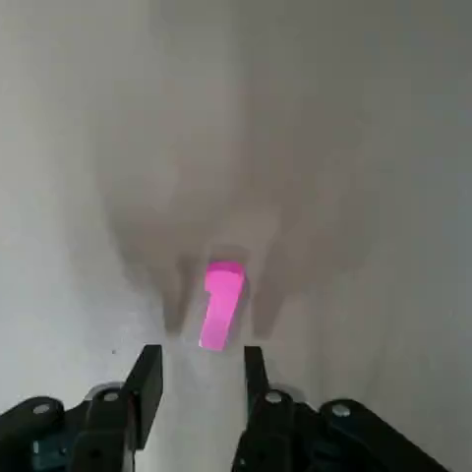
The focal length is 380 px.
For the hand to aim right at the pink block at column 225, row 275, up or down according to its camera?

up

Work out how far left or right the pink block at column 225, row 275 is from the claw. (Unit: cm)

right by 0.9 cm

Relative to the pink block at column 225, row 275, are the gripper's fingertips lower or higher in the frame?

lower

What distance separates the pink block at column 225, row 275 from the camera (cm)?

approx. 15.6 cm

